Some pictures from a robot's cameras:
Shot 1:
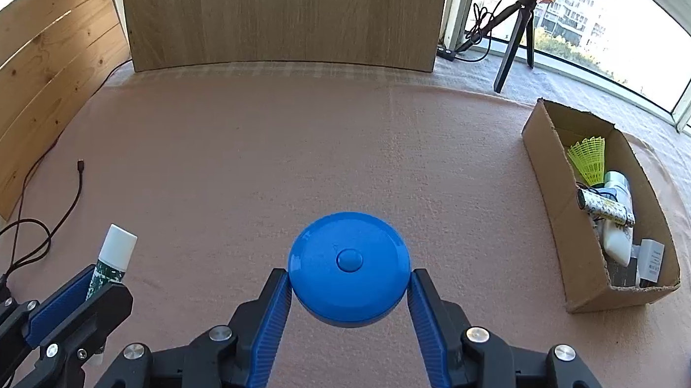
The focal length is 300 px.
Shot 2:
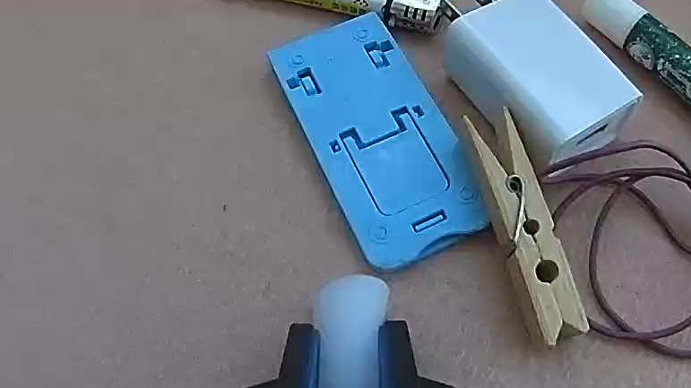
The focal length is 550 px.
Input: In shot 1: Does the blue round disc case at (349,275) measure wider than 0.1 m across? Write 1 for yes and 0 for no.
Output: 0
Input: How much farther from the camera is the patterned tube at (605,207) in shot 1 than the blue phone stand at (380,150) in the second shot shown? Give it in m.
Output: 0.059 m
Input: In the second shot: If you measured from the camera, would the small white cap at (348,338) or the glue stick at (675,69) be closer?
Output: The small white cap
